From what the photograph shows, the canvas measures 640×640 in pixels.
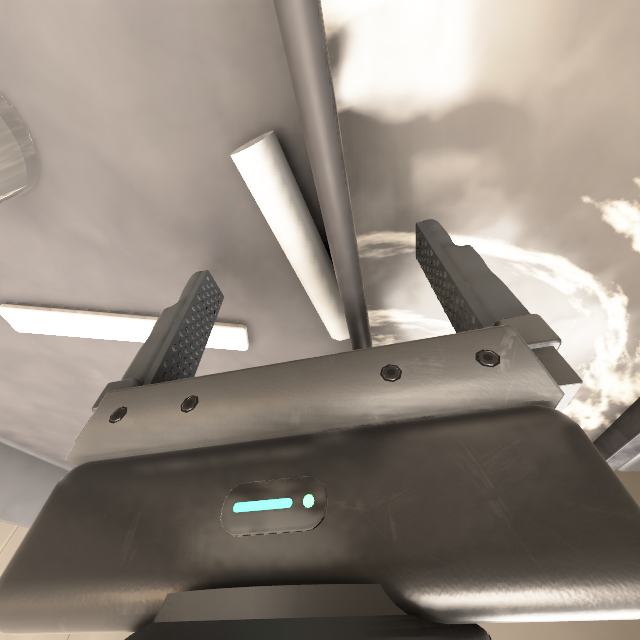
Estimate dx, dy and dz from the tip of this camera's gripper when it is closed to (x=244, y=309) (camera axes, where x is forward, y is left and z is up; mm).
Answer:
(50, 50, -23)

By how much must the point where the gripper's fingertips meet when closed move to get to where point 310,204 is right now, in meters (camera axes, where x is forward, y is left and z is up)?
(-0.003, 0.000, 0.031)

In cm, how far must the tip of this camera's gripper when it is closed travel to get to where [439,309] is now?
11.2

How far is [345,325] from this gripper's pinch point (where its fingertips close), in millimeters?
50

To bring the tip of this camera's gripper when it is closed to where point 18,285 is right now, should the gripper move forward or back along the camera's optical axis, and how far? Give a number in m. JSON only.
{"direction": "forward", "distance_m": 0.042}

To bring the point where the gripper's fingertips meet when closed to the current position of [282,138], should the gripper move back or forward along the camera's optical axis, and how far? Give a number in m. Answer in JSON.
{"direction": "back", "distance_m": 0.024}

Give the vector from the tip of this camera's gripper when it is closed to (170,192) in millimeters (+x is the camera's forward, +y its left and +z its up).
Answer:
(-5, 74, 36)

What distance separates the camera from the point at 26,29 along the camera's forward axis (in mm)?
106

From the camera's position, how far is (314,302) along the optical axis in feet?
0.559

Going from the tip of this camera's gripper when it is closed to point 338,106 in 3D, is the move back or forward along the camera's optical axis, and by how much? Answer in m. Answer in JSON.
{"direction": "back", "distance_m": 0.025}

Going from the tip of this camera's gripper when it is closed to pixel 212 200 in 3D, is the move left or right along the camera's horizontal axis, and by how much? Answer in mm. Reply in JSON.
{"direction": "left", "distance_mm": 53}

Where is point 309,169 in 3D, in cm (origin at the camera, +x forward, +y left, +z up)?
(13.6, 0.5, 7.4)

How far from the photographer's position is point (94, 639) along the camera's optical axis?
0.841m

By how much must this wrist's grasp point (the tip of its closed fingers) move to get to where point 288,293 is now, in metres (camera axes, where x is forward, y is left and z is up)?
(0.039, 0.017, -0.013)

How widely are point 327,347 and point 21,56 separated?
214 millimetres

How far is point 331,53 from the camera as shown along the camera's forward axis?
0.114 metres

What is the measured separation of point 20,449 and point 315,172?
1.916 ft

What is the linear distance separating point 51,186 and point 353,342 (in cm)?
17.8

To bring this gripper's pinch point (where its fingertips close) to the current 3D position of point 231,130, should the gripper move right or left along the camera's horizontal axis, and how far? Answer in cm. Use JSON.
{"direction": "left", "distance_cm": 3.5}

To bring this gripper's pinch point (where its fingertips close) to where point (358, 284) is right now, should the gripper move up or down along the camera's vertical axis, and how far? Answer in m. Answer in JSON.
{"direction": "down", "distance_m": 0.020}
